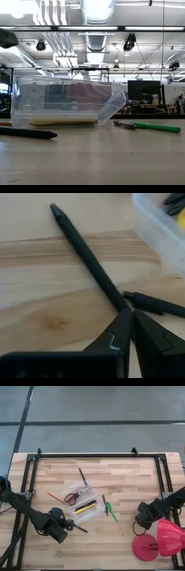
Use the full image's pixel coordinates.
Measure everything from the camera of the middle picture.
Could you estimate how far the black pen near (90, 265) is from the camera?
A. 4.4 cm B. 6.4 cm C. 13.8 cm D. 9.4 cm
C
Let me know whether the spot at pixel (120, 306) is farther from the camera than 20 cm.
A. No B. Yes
A
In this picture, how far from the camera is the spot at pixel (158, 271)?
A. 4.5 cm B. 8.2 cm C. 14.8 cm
C
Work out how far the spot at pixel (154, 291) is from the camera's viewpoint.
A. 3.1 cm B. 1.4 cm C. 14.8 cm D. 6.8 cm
C
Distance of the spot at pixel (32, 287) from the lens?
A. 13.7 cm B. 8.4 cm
A
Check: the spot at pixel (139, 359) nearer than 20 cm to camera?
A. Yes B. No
A
